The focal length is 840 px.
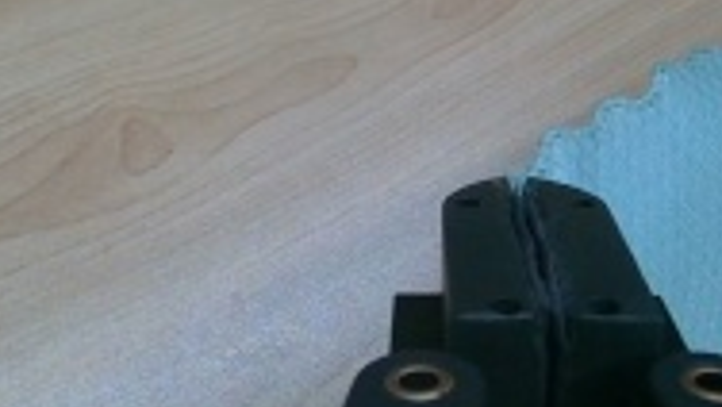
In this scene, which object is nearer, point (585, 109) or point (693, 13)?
point (585, 109)

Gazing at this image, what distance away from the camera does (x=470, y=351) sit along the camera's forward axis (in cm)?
8.0

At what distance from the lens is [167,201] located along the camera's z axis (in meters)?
0.187

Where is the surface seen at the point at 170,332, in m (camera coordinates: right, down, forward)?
(-0.038, 0.026, 0.171)

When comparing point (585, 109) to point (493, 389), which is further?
point (585, 109)

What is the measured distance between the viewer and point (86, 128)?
7.64 inches

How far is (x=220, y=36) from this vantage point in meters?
0.214

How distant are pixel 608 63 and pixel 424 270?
9.0cm

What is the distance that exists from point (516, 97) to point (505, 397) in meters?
0.150

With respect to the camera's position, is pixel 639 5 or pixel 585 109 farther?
pixel 639 5

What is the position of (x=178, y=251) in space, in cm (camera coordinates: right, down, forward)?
(-3.8, 1.0, 18.1)

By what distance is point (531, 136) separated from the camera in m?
0.213

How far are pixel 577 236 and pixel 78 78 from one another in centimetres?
14.4

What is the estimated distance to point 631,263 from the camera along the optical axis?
0.284 ft

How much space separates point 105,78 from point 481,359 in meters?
0.149

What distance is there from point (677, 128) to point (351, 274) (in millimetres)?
77

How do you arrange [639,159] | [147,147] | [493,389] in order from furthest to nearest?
[147,147], [639,159], [493,389]

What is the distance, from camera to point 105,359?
166 millimetres

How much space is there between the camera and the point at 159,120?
0.198 m

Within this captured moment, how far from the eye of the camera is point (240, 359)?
0.558 ft

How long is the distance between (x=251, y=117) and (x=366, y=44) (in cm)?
3.9

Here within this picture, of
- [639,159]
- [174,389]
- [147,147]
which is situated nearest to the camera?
[639,159]

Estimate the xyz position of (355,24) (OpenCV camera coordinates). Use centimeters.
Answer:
(-0.1, -4.8, 22.4)
